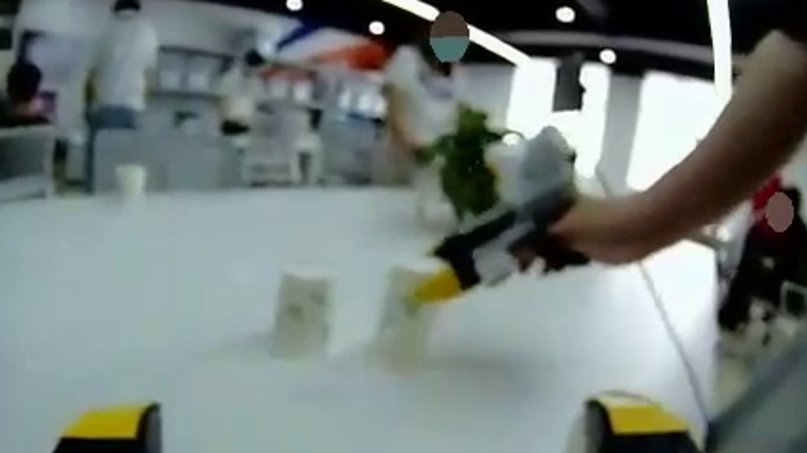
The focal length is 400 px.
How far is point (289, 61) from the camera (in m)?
4.982
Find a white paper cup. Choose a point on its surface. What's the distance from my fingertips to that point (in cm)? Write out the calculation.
Where the fingertips would meet: pixel (359, 390), depth ≈ 12.4 cm
White paper cup: pixel (304, 319), depth ≈ 37.8 cm
Forward = object depth - fingertip depth = 37.8 - 12.4 = 25.4 cm
Right of the fingertips ≈ -5.8 cm
Down from the fingertips ≈ 3.1 cm
Total distance = sqrt(forward^2 + right^2 + down^2) = sqrt(25.4^2 + (-5.8)^2 + 3.1^2) = 26.2 cm
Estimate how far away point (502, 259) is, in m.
0.330
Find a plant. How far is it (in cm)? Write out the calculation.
Pixel: (466, 178)
Edges: (445, 194), (498, 130)
Size in the image = sqrt((498 - 445)^2 + (194 - 130)^2) = 83 px
Physical size ≈ 19.5 cm
Depth = focal length * physical size / size in the image = 400 * 19.5 / 83 = 94.0 cm
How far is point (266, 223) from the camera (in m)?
0.862
